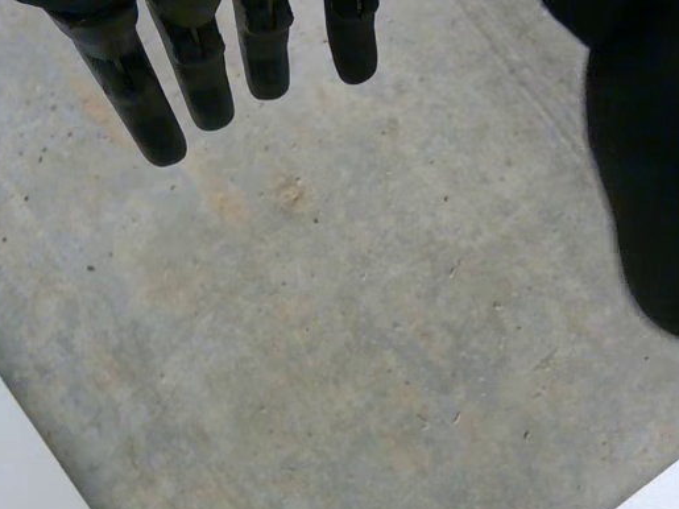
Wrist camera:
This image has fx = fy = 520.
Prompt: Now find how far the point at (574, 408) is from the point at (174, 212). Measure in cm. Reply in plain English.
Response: About 41.8 cm, straight-line.

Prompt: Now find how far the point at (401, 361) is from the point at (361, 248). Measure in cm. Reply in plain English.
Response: About 11.2 cm, straight-line.

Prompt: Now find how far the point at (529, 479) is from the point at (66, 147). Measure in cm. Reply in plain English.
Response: About 54.7 cm, straight-line.

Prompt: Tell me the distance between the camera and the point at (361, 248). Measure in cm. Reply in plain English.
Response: 48.7 cm or so.

